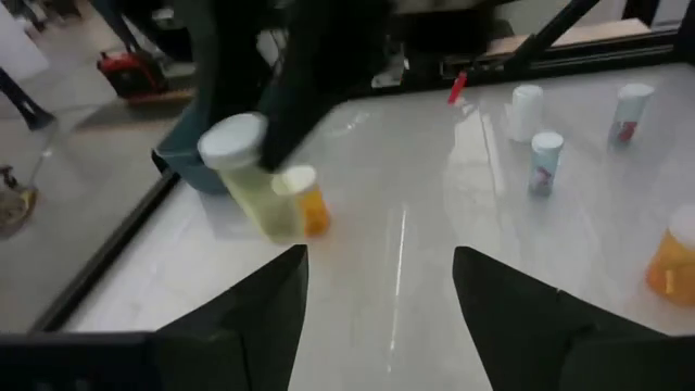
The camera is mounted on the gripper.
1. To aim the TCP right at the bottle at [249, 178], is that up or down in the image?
The answer is up.
